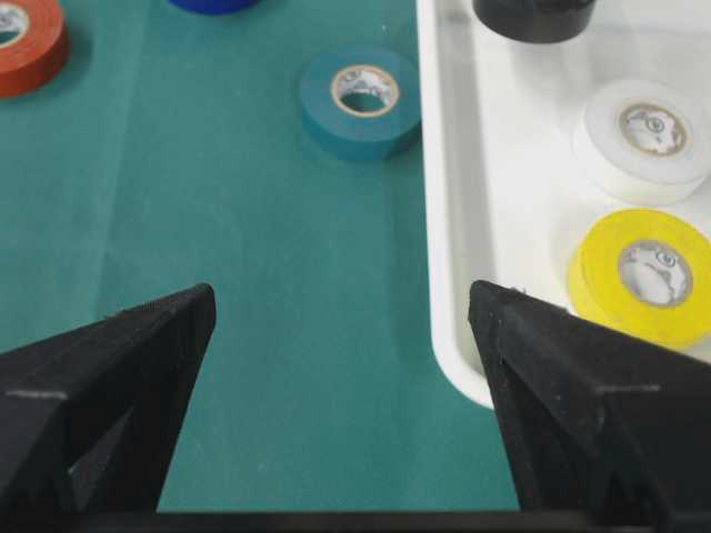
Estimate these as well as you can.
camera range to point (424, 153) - 34.4 centimetres
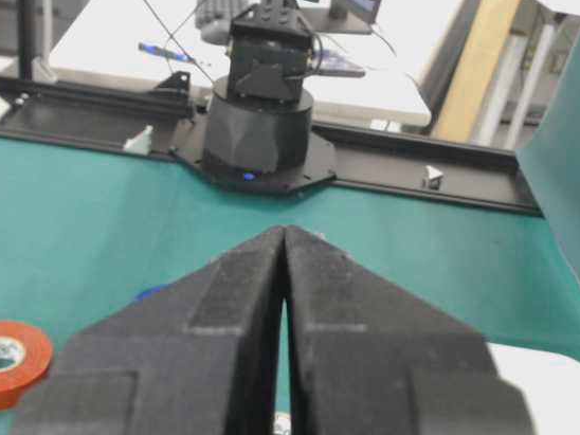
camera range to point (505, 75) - 256.1 centimetres
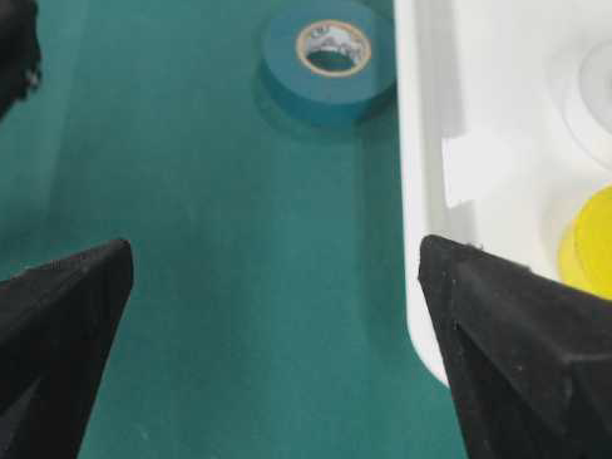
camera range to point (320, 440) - 31.7 centimetres
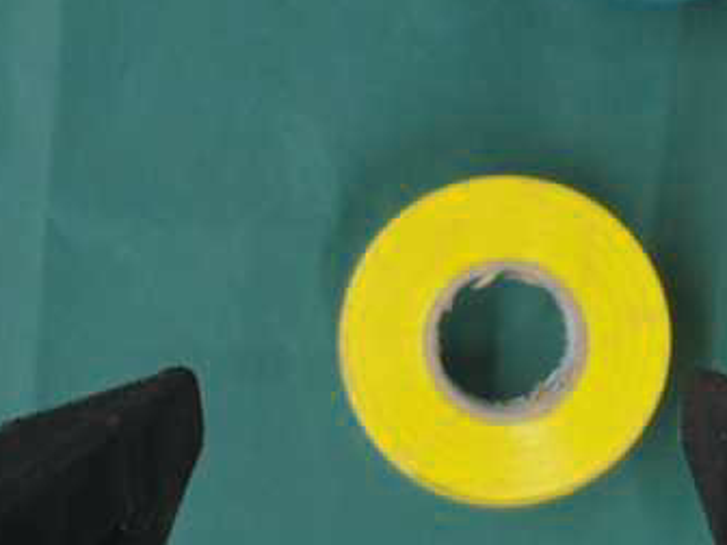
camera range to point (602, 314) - 30.3 centimetres
